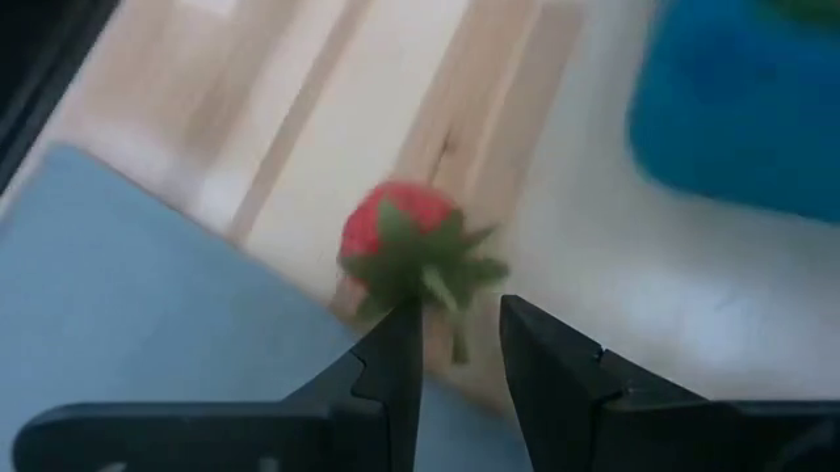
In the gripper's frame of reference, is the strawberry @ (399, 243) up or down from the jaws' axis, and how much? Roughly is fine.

Up: 0.01 m.

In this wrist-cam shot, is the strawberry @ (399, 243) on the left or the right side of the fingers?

Left.

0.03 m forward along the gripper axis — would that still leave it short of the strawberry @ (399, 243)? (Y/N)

N.

